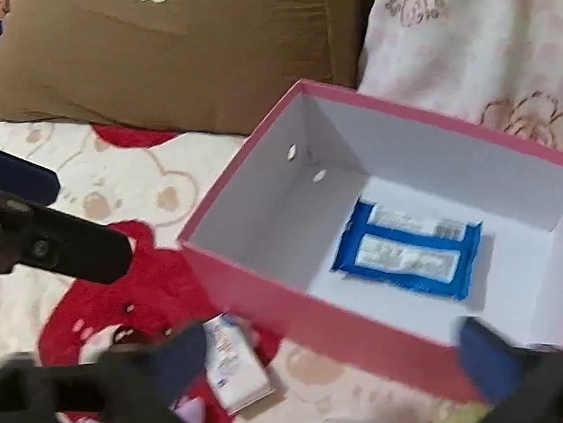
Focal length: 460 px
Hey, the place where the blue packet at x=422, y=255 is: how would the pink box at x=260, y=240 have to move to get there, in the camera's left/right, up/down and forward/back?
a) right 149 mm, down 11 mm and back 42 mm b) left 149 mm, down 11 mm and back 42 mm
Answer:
a) right 149 mm, down 11 mm and back 42 mm
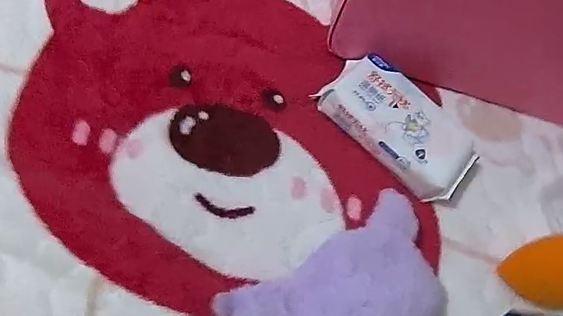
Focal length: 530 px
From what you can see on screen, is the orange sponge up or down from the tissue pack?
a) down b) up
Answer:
a) down
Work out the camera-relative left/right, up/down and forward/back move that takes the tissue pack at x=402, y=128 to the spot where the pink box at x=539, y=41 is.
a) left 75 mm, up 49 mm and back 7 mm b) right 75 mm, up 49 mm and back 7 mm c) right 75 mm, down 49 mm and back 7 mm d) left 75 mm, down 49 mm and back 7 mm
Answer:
b) right 75 mm, up 49 mm and back 7 mm
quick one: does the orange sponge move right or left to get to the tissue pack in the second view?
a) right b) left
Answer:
b) left
